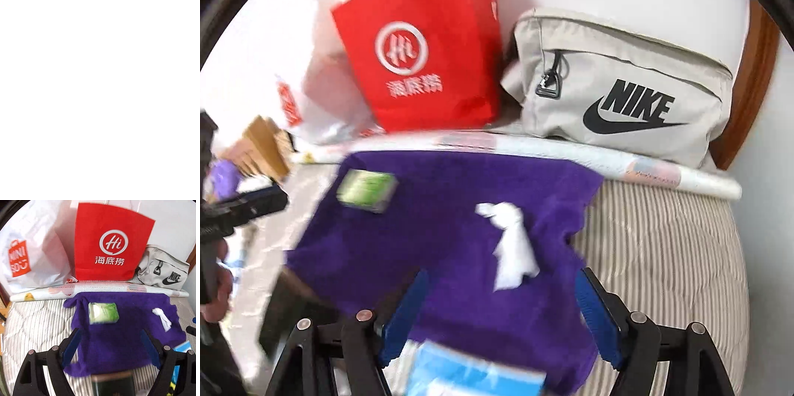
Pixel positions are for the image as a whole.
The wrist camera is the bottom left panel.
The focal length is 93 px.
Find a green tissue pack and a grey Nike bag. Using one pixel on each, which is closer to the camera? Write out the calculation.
Green tissue pack: at (104, 313), depth ≈ 23.2 cm
Grey Nike bag: at (162, 272), depth ≈ 33.0 cm
Compare the depths: 23.2 < 33.0
Closer to the camera: green tissue pack
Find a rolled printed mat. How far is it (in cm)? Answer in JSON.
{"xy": [98, 289], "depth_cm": 26.7}
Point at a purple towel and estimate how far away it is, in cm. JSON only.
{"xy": [120, 343], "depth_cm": 22.1}
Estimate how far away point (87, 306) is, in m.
0.247
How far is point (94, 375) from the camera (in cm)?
12.4
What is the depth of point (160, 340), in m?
0.248
